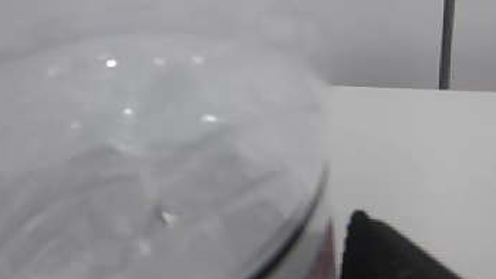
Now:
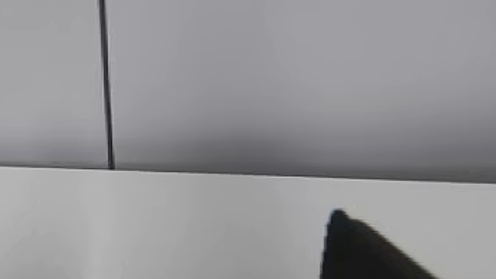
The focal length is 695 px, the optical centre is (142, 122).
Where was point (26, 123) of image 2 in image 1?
[301, 5]
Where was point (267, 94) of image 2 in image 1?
out of view
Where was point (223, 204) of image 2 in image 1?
out of view
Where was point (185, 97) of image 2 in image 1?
out of view
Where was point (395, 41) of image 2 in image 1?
out of view
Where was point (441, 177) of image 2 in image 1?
out of view
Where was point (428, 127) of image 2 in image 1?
out of view
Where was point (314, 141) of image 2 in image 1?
out of view
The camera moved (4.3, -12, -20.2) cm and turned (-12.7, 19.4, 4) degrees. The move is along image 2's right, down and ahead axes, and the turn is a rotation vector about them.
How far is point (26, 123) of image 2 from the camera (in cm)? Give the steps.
Match in image 1: (301, 5)
Lens distortion: small
With the camera's turn undone = (301, 5) rotated by (12.7, -19.4, -4) degrees = (50, -163)
Parallax in y = -163 - 123 = -286 px
Pixels from centre = -163 - 122 = -285 px
Depth = (focal length * move down - pixels from centre * move ahead) / parallax = (695 * (-12) - (-285) * (-20.2)) / (-286) = (-8340 - 5757) / (-286) = -14097 / (-286) = 49.3 cm
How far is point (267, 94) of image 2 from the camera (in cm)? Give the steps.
Match in image 1: out of view, so can't triangulate
Estimated depth ≈ 47.1 cm
